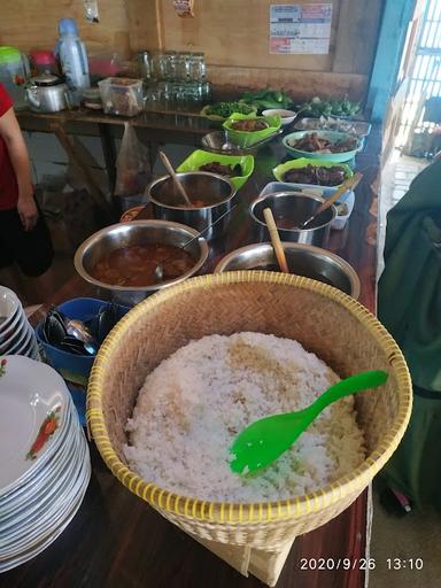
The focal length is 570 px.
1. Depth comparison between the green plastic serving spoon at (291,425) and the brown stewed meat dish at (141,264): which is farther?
The brown stewed meat dish, by depth.
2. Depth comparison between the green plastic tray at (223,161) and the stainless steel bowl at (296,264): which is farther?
The green plastic tray, by depth.
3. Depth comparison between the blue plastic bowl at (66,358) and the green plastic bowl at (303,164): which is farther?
The green plastic bowl, by depth.
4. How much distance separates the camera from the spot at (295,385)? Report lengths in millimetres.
I'd say 811 mm.
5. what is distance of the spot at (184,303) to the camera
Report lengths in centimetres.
Roughly 85.8 cm.
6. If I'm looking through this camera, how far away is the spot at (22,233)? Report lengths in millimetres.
Roughly 1969 mm from the viewpoint.
